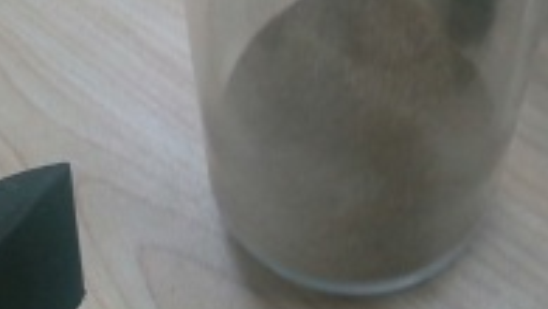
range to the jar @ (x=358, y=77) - 7.8 centimeters
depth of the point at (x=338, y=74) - 7.8 centimeters
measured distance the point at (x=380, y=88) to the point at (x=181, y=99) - 7.3 centimeters
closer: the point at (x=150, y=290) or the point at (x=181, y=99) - The point at (x=150, y=290)
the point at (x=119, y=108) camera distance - 14.3 centimeters
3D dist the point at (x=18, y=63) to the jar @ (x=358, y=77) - 10.6 centimeters
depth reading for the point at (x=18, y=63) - 15.3 centimeters
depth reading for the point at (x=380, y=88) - 7.9 centimeters
